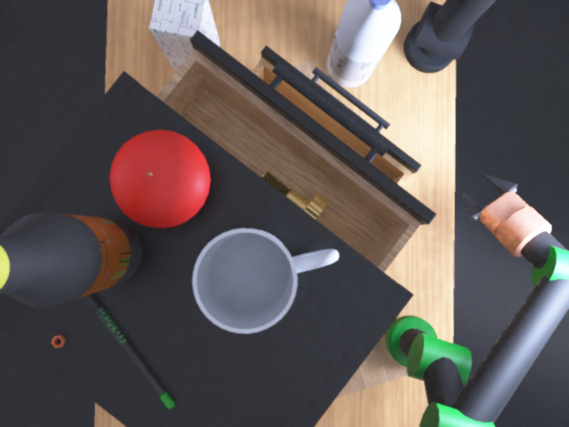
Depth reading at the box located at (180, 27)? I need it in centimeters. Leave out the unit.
83.7
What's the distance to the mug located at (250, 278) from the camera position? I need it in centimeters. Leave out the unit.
48.4
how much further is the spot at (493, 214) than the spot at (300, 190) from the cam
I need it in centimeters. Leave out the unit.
28.6
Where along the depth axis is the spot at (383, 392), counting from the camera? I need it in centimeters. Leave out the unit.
104.0
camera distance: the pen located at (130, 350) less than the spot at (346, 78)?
yes
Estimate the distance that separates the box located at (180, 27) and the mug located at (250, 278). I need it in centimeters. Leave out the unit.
50.5
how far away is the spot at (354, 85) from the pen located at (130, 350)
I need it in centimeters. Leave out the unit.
72.7
